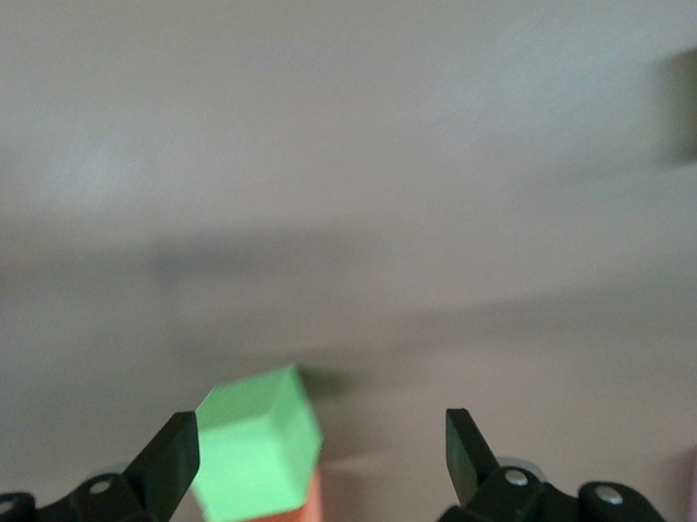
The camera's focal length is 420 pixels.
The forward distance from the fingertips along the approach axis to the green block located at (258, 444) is 4.9cm.
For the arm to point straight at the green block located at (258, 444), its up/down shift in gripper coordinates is 4.0cm down.
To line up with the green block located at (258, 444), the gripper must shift left.
